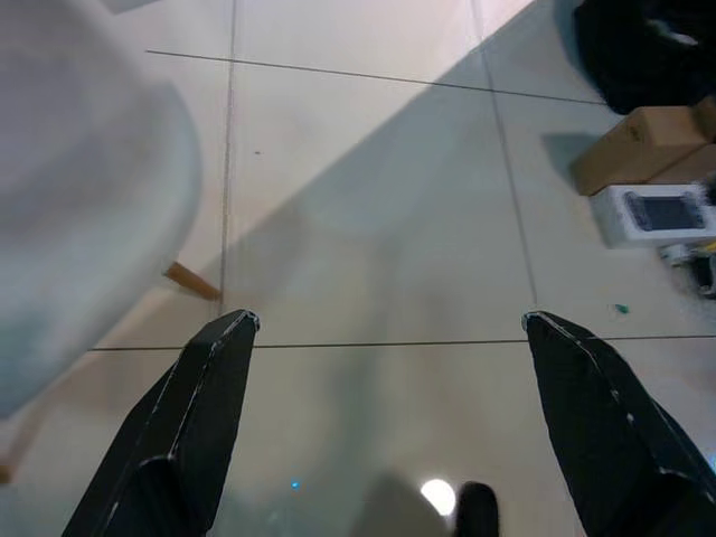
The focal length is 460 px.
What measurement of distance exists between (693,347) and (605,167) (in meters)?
0.400

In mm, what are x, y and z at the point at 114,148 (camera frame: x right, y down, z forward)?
(-199, -96, 364)

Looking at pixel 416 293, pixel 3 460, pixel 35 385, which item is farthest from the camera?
pixel 416 293

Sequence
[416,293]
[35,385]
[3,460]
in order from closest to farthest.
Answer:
[35,385] < [3,460] < [416,293]

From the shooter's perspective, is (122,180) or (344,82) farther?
(344,82)

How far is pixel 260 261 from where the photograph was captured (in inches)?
31.22

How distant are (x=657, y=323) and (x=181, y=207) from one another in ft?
3.019

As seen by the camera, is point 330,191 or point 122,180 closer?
point 122,180

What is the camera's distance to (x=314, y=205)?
2.766ft

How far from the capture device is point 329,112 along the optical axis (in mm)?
909

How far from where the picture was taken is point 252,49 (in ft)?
3.014

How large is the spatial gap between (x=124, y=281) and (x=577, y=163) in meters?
0.916

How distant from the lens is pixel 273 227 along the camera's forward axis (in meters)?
0.816

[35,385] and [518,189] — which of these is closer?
[35,385]

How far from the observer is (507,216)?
91.4 centimetres

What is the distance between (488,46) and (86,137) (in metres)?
0.966

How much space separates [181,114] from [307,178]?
478 millimetres

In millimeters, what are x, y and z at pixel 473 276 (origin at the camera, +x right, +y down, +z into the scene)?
(211, 19, 856)

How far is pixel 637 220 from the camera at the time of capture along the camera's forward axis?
35.56 inches

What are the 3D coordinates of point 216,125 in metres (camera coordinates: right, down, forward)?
(-0.272, -0.264, 0.849)

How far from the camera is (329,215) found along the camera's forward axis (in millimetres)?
843

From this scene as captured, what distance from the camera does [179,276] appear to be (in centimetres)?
66.1

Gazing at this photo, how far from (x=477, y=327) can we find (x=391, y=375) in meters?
0.182
